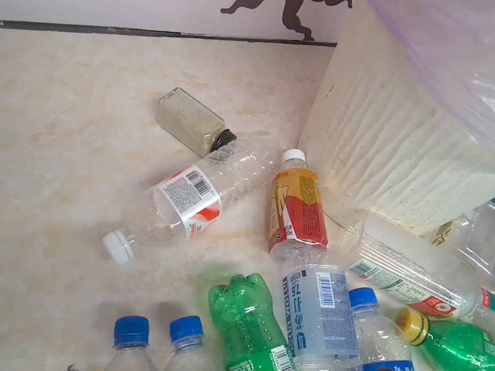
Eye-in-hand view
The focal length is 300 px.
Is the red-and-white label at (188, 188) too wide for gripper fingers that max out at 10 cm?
No.

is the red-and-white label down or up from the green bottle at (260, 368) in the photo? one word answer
Up.

